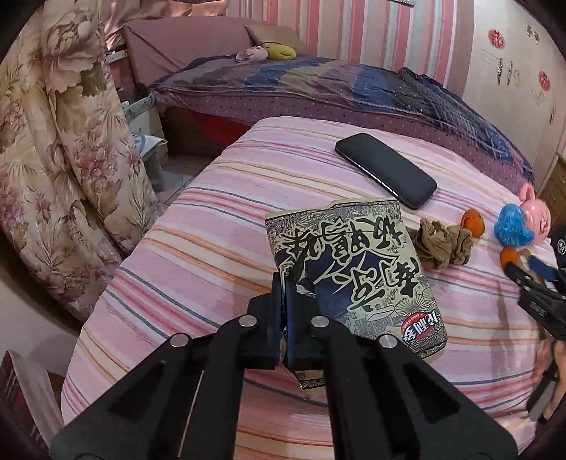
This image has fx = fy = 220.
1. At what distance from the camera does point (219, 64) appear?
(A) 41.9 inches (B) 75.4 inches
(A)
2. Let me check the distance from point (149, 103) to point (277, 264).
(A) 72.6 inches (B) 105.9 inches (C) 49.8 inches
(C)
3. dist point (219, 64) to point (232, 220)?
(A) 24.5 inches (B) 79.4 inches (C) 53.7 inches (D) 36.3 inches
(C)
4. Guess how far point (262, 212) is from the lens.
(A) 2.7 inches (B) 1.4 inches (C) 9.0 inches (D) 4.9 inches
(C)
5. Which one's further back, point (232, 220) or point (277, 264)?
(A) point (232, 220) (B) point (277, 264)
(A)
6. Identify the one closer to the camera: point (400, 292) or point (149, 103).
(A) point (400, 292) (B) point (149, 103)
(A)
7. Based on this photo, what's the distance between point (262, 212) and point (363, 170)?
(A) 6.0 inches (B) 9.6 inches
(A)
